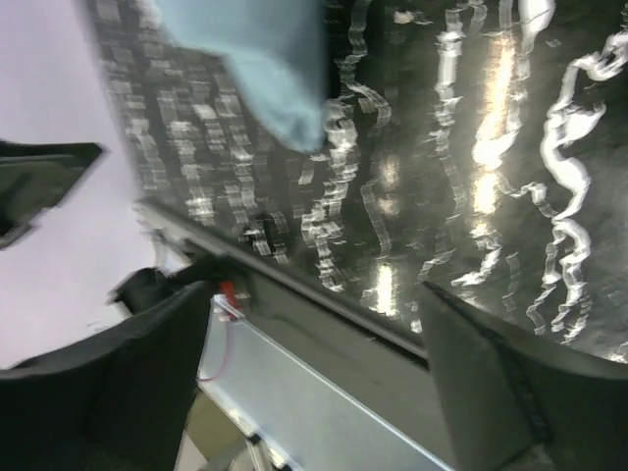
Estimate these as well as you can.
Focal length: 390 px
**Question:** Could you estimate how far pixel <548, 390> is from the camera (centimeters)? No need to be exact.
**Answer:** It's roughly 7 cm from the lens.

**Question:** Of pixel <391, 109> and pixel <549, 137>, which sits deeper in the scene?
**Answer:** Farther: pixel <391, 109>

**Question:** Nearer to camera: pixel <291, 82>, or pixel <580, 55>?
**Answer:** The nearer one is pixel <580, 55>.

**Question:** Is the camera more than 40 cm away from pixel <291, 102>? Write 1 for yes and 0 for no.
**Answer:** 0

